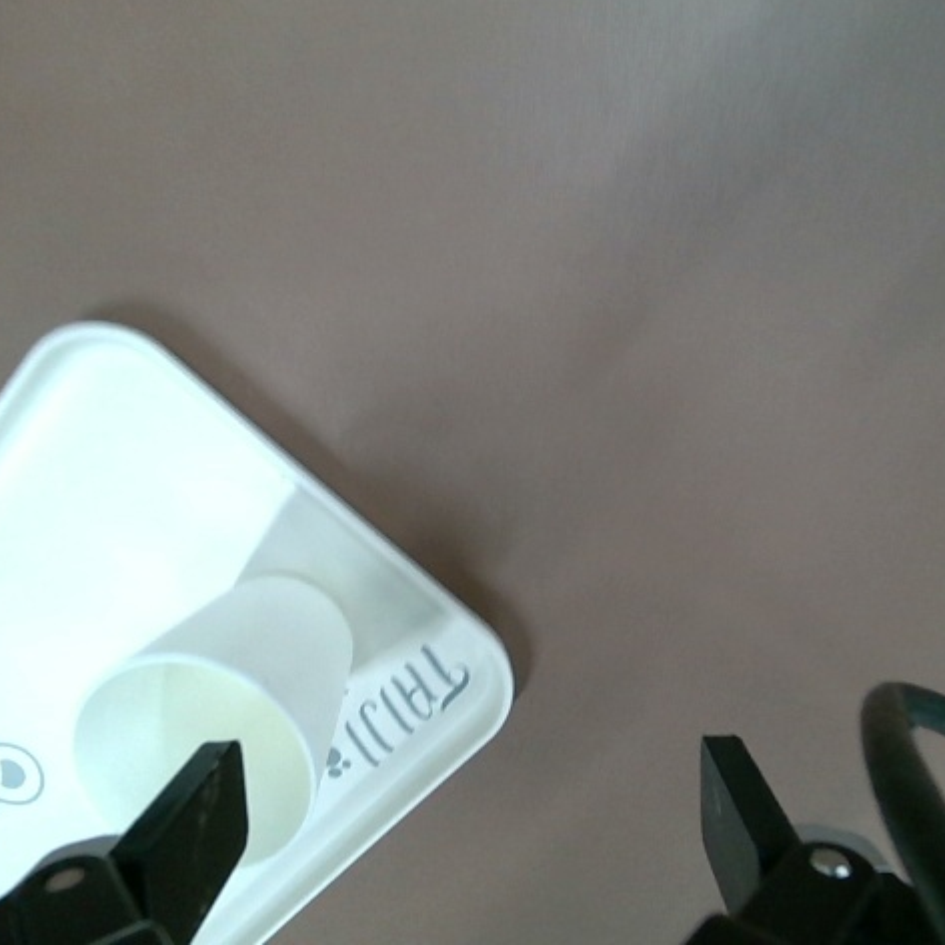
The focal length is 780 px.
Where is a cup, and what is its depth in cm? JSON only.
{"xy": [253, 669], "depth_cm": 22.6}
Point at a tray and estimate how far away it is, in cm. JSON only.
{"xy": [111, 495], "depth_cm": 29.4}
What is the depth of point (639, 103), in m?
0.249
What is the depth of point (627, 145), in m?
0.252
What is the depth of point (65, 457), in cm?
29.0
